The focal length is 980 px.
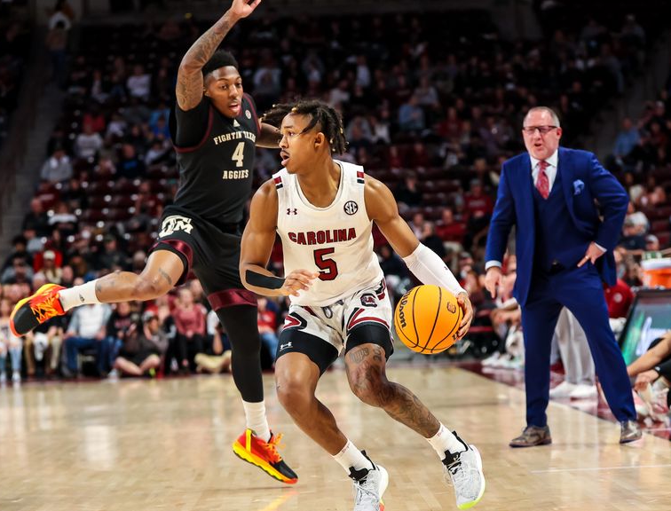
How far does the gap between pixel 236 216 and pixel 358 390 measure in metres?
1.78

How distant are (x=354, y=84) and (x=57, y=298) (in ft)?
53.5

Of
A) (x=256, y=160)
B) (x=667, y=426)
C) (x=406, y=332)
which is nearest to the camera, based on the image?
(x=406, y=332)

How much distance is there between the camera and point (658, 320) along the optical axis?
8.92 m

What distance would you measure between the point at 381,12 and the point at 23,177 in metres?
9.47

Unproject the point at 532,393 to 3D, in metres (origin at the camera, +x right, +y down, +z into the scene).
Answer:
(1.31, 0.92, 6.51)

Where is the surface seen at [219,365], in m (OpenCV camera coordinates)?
(-1.71, 1.62, 14.48)

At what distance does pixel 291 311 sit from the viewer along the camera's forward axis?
15.8ft

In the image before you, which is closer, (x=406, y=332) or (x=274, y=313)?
(x=406, y=332)

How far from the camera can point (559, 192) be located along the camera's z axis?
21.2 feet

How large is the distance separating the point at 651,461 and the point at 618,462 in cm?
18

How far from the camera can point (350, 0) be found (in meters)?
24.6

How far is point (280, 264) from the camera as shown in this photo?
52.4ft

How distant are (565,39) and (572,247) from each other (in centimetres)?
1683

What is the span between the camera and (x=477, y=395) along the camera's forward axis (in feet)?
32.6

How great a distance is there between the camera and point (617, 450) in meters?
6.06

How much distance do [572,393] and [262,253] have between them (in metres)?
5.32

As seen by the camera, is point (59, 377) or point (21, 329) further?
point (59, 377)

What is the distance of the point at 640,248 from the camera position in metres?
14.3

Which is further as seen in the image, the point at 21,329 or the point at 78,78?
the point at 78,78

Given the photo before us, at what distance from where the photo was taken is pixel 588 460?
5.73 meters

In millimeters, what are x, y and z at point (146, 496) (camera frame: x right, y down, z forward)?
(-1008, 1282, 5222)

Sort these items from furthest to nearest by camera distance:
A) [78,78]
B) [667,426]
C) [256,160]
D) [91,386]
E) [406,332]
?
[78,78] > [256,160] > [91,386] > [667,426] > [406,332]
